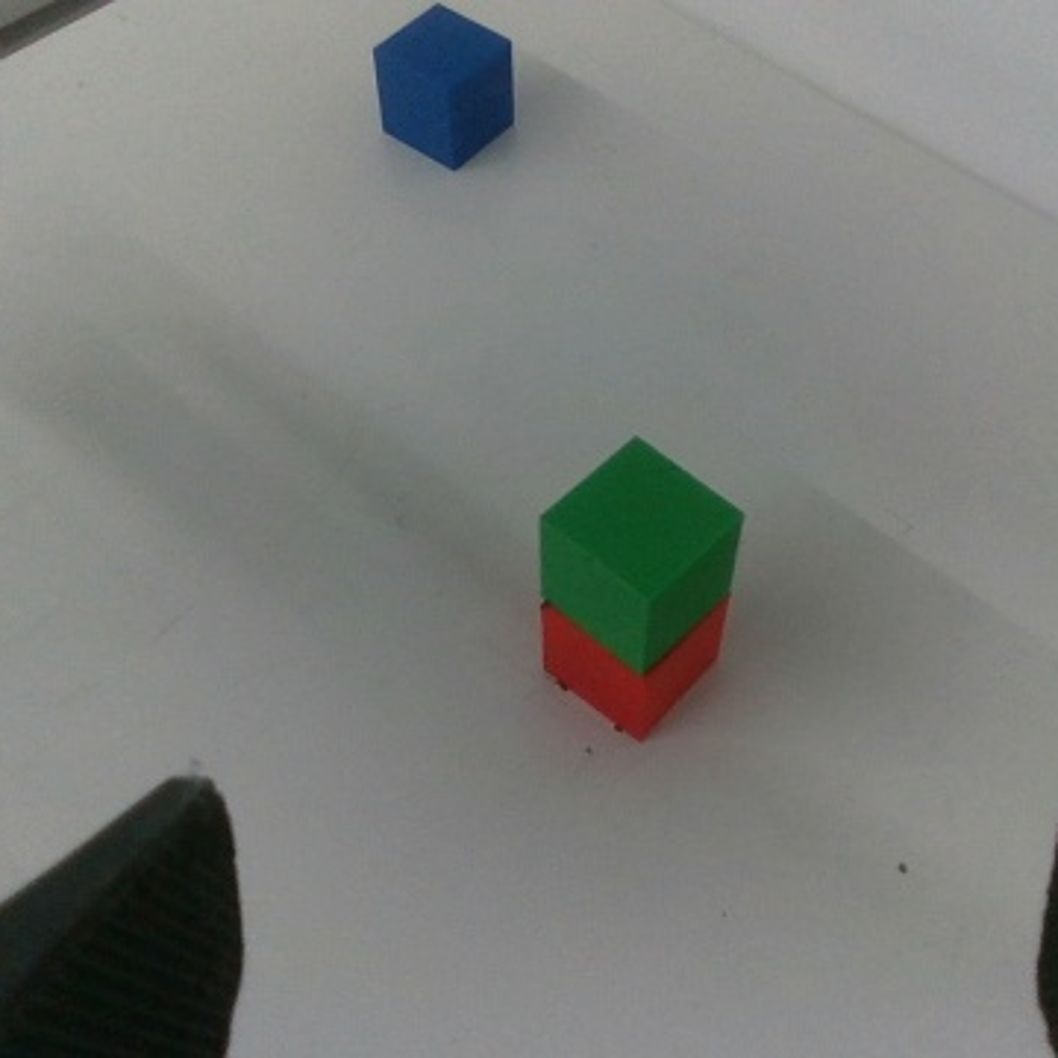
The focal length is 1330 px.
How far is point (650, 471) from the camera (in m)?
0.444
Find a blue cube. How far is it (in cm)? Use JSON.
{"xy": [442, 60], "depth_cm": 64.5}
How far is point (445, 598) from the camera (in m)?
0.545
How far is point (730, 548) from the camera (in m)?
0.448
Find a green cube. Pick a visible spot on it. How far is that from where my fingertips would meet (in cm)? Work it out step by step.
Where the fingertips would meet: at (644, 880), depth ≈ 11.9 cm
Green cube: at (639, 530), depth ≈ 43.2 cm
Ahead = object depth - fingertip depth = 43.2 - 11.9 = 31.3 cm
Right of the fingertips ≈ 1.6 cm
Down from the fingertips ≈ -3.0 cm
Straight-line distance = √(ahead² + right² + down²) = √(31.3² + 1.6² + (-3.0)²) = 31.5 cm
